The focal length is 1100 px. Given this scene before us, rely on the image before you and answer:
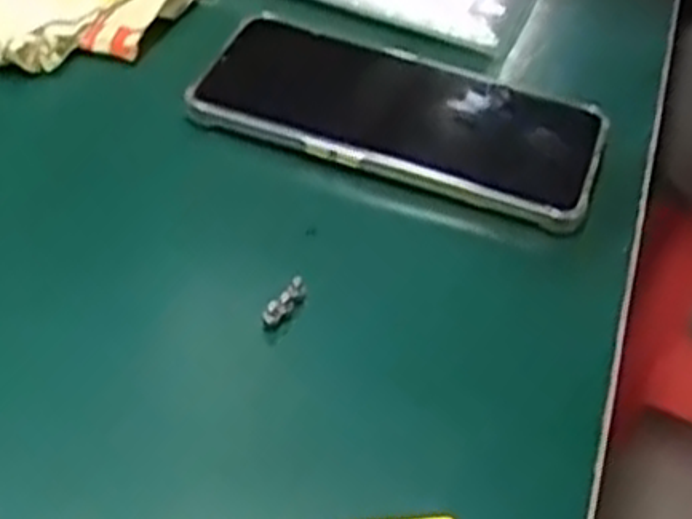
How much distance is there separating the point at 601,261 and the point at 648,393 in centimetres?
84.5

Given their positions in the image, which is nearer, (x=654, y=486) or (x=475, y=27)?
(x=475, y=27)

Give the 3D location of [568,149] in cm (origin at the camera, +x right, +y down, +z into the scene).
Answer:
(9.3, -4.6, 45.8)

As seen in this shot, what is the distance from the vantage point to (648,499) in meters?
1.281

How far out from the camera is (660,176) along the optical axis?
1.033 meters

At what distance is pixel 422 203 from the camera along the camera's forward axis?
17.30 inches

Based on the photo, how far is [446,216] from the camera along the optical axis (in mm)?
439

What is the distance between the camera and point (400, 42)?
50.9cm

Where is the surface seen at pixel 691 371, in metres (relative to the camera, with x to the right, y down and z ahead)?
(0.380, 0.123, 1.210)

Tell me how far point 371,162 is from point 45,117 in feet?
0.474

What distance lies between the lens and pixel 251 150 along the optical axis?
1.475ft

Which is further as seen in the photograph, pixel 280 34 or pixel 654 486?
pixel 654 486

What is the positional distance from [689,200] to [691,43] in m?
0.151

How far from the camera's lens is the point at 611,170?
45.8cm

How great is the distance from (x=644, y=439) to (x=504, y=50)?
840 mm

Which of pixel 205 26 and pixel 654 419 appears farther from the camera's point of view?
pixel 654 419

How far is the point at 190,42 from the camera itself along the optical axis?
0.501 meters

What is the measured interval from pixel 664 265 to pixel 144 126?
2.619 feet

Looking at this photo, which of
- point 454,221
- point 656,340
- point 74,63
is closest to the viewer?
point 454,221

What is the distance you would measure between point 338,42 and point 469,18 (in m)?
0.071

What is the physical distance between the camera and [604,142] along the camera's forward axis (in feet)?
1.518

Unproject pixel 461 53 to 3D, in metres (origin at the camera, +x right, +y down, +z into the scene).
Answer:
(0.054, -0.098, 0.521)

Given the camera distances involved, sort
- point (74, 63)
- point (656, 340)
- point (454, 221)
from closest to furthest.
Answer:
point (454, 221)
point (74, 63)
point (656, 340)
